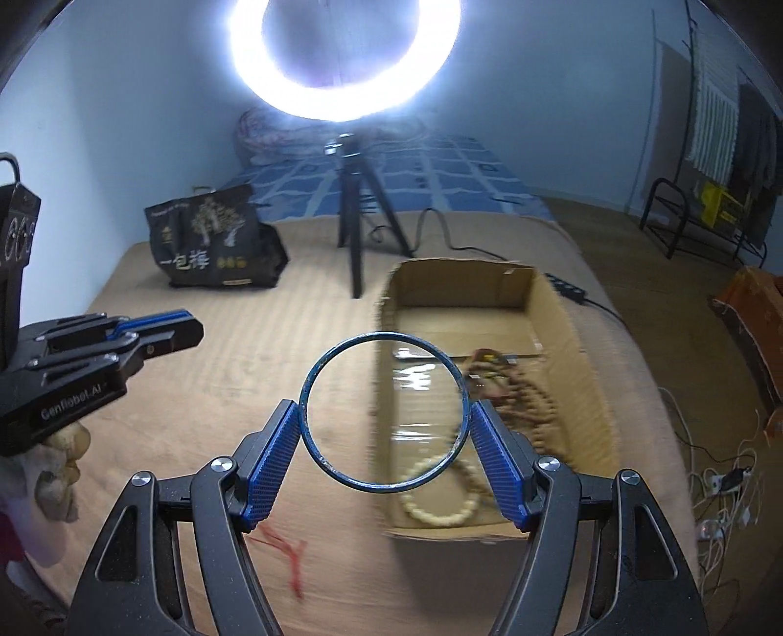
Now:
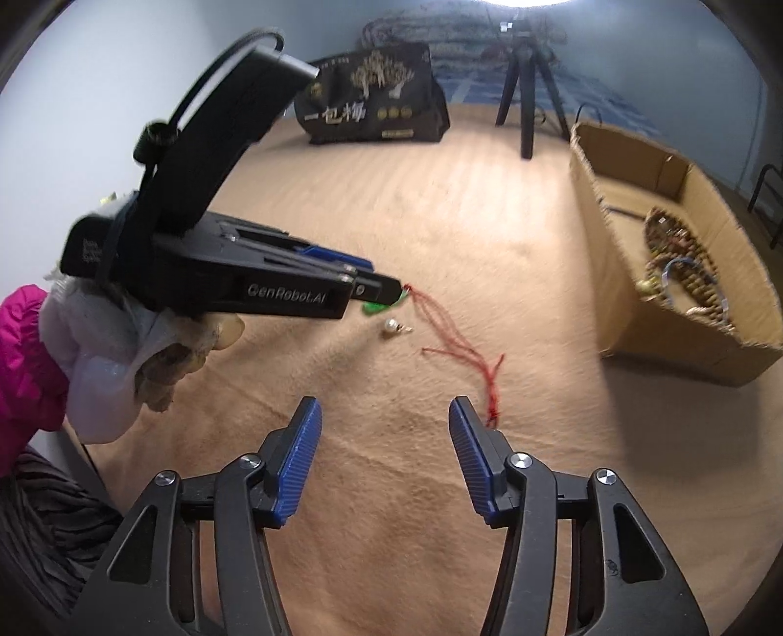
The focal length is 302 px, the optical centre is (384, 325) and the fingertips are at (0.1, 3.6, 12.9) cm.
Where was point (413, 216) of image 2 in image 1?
[238, 403]
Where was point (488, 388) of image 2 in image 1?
[292, 567]
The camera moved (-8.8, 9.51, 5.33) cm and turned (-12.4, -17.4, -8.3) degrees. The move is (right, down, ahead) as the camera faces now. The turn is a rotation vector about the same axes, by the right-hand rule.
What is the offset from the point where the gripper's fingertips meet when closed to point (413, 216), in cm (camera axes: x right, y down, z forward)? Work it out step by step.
In image 1: (238, 403)
Lens distortion: too large to triangulate
Depth by eye ≈ 25.6 cm
Right of the camera ≈ 2.6 cm
Down from the camera ≈ -9.6 cm
From the fingertips = (right, down, depth) - fingertips = (2.6, -9.6, 25.6) - (0.1, 3.6, 12.9) = (2.5, -13.2, 12.7) cm
Between the fingers? no
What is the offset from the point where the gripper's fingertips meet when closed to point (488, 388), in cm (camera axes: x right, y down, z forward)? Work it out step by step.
In image 1: (292, 567)
Lens distortion: too large to triangulate
Depth by eye ≈ 15.9 cm
Right of the camera ≈ 5.8 cm
Down from the camera ≈ 3.5 cm
From the fingertips = (right, down, depth) - fingertips = (5.8, 3.5, 15.9) - (0.1, 3.6, 12.9) = (5.7, -0.1, 3.0) cm
Between the fingers? no
